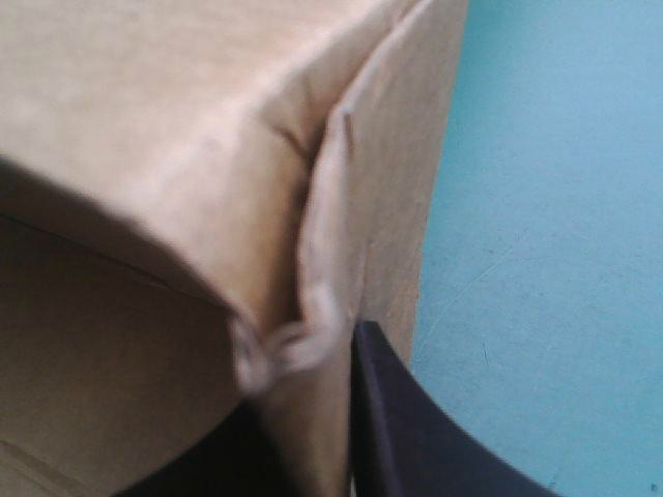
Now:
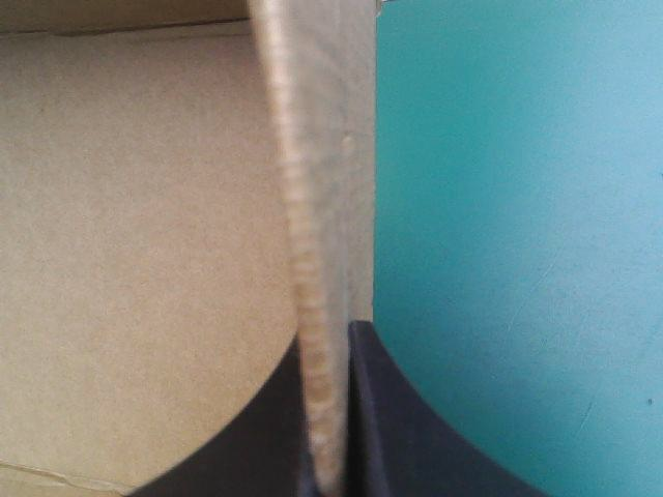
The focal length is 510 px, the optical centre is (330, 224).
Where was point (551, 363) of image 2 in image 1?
[510, 381]
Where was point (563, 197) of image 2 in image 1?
[557, 142]
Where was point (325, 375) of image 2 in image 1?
moved
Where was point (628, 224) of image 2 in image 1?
[651, 196]
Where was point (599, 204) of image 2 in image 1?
[610, 162]
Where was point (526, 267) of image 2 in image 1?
[490, 224]
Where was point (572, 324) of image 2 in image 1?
[553, 323]
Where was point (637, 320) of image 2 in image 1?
[661, 336]
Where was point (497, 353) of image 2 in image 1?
[419, 347]
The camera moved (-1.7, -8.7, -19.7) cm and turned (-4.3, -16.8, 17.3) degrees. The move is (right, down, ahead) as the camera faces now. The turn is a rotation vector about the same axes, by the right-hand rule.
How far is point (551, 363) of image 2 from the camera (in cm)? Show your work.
Same point in image 1: (510, 381)
Lens distortion: small
Without the rotation = (510, 381) rotated by (4.3, 16.8, -17.3) degrees = (739, 270)
Parallax in x = 739 - 551 = 188 px
Pixels from centre = 739 - 330 = 409 px
Depth = (focal length · move right - pixels from centre · move ahead) / parallax = (510 · (-1.7) - 409 · (-19.7)) / 188 = (-867 - (-8057.3)) / 188 = 7190.3 / 188 = 38.2 cm
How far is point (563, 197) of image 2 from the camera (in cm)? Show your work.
Same point in image 1: (557, 142)
Lens distortion: small
Without the rotation = (557, 142) rotated by (4.3, 16.8, -17.3) degrees = (723, -22)
Parallax in y = -22 - 197 = -219 px
Pixels from centre = -22 - 224 = -246 px
Depth = (focal length · move down - pixels from centre · move ahead) / parallax = (510 · (-8.7) - (-246) · (-19.7)) / (-219) = (-4437 - 4846.2) / (-219) = -9283.2 / (-219) = 42.4 cm
